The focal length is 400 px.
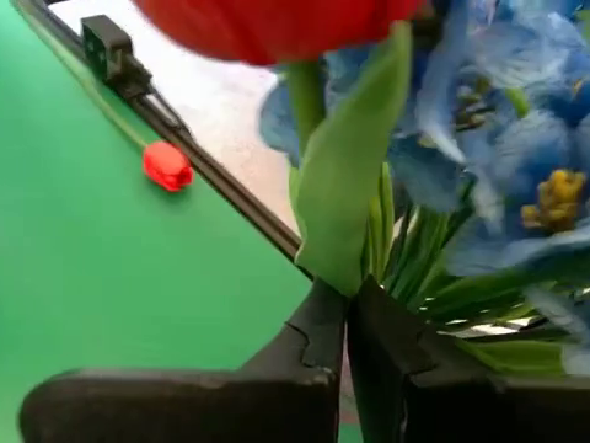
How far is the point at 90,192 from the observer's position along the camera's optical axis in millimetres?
343

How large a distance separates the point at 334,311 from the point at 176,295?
0.25 m

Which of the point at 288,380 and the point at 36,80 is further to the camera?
the point at 36,80

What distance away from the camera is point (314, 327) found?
7.4 centimetres

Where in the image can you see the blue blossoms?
[556,185]

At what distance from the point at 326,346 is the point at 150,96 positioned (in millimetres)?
406

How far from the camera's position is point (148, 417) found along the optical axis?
1.41 inches

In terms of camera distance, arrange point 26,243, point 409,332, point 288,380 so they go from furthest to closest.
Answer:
point 26,243 → point 409,332 → point 288,380

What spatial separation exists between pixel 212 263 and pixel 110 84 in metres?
0.22

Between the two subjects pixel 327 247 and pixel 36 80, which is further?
pixel 36 80

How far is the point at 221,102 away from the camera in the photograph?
164.8cm

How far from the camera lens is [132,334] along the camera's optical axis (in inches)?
11.34

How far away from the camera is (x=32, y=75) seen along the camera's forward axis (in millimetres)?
401

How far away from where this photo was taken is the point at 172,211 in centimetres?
35.2

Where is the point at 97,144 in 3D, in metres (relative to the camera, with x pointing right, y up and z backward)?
(-0.183, 0.071, -0.372)

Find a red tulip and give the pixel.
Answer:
(273, 25)

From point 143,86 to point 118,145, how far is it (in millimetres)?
68

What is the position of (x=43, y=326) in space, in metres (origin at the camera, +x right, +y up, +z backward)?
(-0.174, -0.073, -0.276)

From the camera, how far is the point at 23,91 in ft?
1.27
